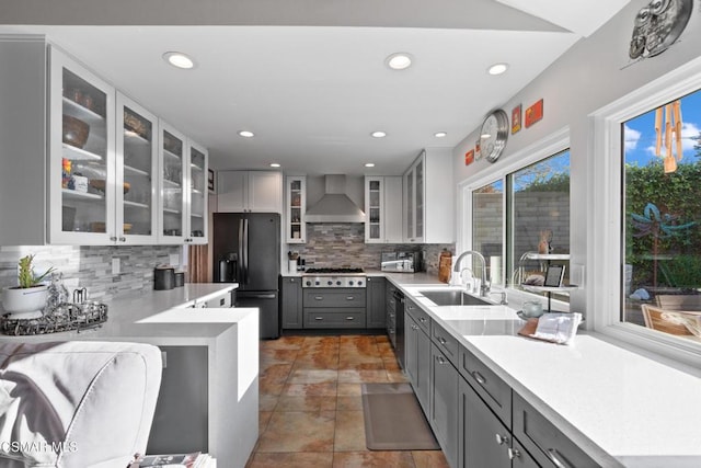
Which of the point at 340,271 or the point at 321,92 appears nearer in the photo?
the point at 321,92

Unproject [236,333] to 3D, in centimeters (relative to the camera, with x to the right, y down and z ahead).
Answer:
(-61, 53, 180)

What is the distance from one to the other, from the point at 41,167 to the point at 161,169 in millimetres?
1037

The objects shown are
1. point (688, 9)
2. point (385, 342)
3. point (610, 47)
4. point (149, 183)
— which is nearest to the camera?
point (688, 9)

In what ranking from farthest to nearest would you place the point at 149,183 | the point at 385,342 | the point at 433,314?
the point at 385,342 > the point at 149,183 > the point at 433,314

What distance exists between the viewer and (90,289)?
91.4 inches

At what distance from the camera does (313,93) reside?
221 cm

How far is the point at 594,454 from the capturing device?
737 millimetres

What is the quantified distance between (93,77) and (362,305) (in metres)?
3.69

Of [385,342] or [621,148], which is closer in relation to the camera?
[621,148]

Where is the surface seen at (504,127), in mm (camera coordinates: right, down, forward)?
(1089, -752, 2377)

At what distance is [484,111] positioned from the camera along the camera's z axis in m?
2.53

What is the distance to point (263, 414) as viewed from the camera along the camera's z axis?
2.54 m

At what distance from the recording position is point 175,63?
184 cm

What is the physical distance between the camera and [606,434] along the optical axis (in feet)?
2.51

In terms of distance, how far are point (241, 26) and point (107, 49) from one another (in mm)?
765

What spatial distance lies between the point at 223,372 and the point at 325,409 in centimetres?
129

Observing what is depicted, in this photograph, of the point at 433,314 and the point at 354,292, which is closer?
the point at 433,314

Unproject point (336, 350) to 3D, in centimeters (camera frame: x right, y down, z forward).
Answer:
(-16, 140, 404)

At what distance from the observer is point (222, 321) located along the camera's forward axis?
1.83 meters

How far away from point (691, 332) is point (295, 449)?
2094 mm

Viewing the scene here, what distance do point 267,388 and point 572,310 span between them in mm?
2456

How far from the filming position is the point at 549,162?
2.13m
